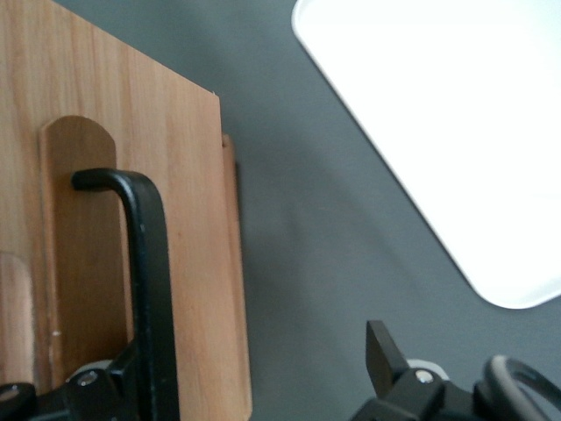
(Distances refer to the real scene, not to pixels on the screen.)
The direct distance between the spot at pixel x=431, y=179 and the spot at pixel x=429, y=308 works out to 5.1 inches.
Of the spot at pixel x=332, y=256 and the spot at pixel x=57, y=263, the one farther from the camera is the spot at pixel x=332, y=256.
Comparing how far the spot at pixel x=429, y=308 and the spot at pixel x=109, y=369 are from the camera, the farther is the spot at pixel x=429, y=308.
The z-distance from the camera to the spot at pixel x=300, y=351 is 15.5 inches.
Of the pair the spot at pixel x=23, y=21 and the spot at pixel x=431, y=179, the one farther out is the spot at pixel x=431, y=179.
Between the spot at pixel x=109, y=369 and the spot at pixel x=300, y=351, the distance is 12.5 inches.
